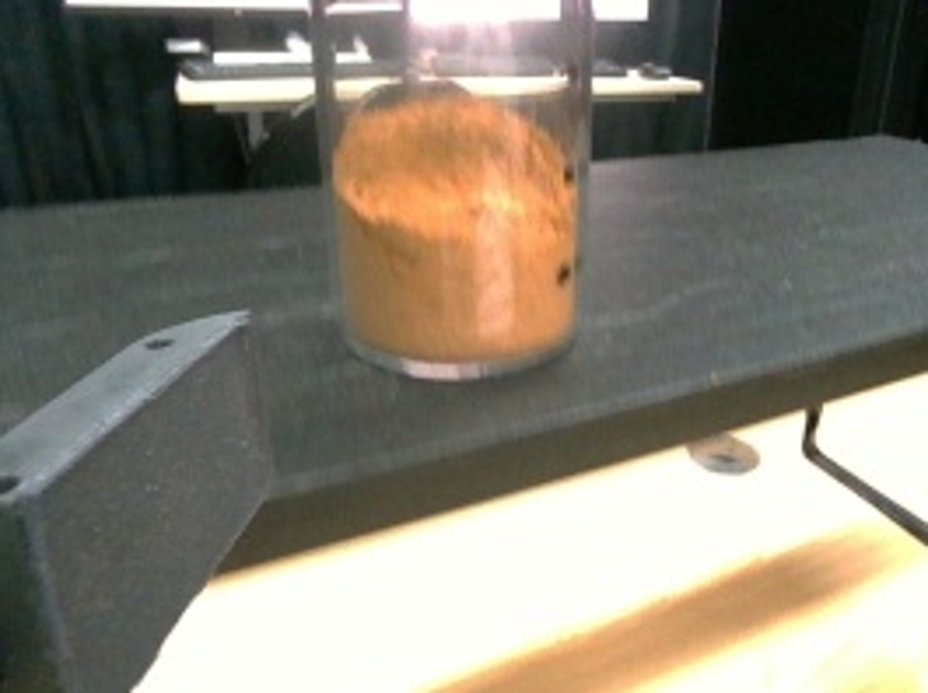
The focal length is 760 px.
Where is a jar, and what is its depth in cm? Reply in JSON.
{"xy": [449, 8], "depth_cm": 12.8}
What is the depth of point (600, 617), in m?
0.307
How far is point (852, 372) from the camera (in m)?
0.168
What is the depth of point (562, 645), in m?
0.293
